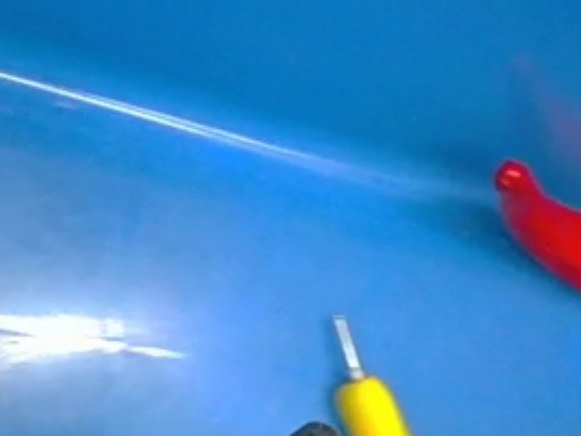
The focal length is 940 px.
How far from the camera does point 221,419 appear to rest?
10.47 inches

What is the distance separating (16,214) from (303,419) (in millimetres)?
93

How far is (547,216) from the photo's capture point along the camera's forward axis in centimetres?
28.7

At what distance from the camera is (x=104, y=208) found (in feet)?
0.867

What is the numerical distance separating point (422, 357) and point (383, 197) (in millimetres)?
52

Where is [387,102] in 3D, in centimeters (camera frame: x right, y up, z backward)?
(2.8, 3.1, -26.2)

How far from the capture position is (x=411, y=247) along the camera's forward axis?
29.7cm

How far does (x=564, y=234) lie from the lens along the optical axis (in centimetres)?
29.3

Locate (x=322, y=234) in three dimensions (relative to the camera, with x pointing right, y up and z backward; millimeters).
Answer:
(11, -5, -286)

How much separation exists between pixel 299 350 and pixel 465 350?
0.057 meters

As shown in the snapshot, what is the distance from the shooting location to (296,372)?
27.7 centimetres

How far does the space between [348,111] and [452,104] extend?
0.030 meters

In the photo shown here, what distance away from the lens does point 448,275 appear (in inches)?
11.84

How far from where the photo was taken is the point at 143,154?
0.888ft

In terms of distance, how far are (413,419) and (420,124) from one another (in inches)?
3.58

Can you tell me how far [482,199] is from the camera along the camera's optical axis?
0.308m

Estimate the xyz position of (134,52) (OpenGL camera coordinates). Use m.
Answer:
(-0.036, 0.040, -0.254)

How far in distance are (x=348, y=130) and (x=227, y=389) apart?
82mm
